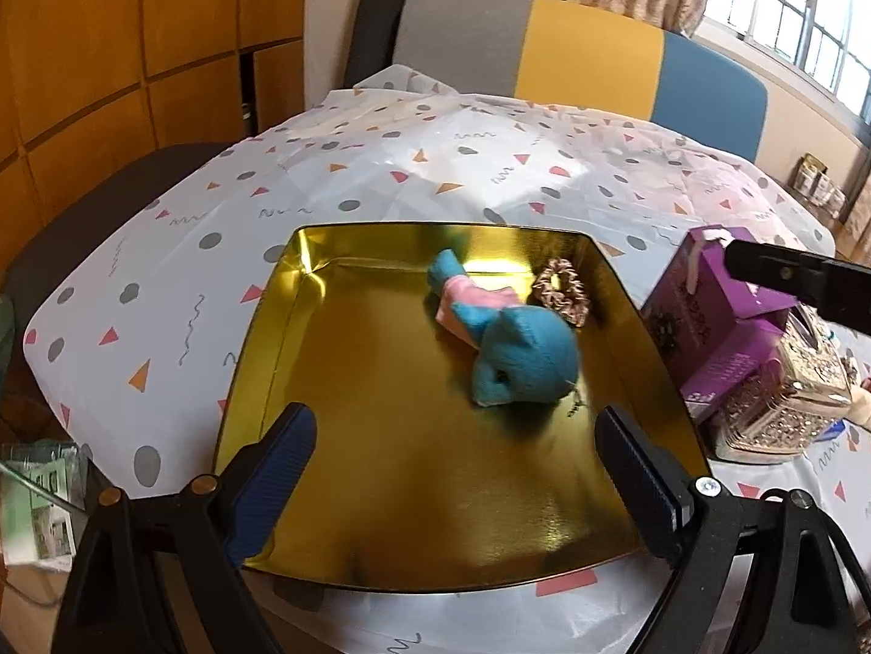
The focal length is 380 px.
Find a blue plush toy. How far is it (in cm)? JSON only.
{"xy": [519, 350], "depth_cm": 21.3}
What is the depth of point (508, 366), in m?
0.219
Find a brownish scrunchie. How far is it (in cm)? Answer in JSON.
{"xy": [562, 295], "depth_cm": 31.8}
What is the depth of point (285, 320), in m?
0.287
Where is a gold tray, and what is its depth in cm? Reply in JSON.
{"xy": [263, 337], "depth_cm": 23.9}
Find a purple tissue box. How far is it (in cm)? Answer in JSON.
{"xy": [702, 313], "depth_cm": 21.8}
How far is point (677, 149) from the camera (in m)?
0.729
